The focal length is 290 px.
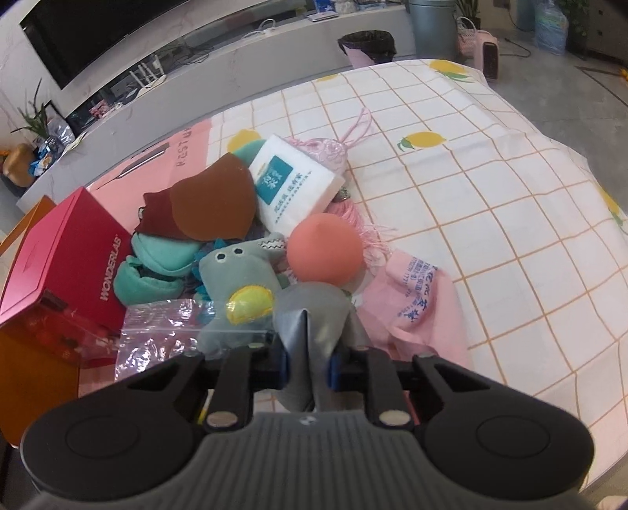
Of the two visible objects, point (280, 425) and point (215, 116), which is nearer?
point (280, 425)

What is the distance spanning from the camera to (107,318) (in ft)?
0.631

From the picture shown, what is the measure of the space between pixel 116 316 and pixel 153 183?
0.236 meters

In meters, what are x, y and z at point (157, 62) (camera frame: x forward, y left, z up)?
(1.237, 0.879, 1.171)

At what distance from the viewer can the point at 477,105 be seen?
0.269 metres

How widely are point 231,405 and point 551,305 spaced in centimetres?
20.7

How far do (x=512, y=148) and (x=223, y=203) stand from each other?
28.2 cm

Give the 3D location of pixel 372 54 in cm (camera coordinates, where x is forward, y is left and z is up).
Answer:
(97.4, -26.0, 87.0)

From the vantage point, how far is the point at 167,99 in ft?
4.232

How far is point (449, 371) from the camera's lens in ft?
0.266

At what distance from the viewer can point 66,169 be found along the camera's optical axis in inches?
55.59

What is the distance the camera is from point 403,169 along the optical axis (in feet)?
0.824

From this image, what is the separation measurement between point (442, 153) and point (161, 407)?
28.7 centimetres

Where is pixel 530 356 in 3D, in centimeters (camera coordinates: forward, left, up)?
(14.2, -14.1, -5.9)

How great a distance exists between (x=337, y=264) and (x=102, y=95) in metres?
2.097

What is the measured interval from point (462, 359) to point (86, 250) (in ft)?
0.917

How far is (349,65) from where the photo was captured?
1.303 metres

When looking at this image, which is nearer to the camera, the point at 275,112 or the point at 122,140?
the point at 275,112

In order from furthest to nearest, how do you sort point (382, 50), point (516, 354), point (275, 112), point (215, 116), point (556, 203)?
point (382, 50)
point (215, 116)
point (275, 112)
point (556, 203)
point (516, 354)

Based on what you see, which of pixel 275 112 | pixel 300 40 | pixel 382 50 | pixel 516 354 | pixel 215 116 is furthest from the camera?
pixel 300 40

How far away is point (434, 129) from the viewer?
269mm

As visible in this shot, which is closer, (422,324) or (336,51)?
(422,324)

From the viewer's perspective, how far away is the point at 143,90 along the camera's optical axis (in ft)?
4.164
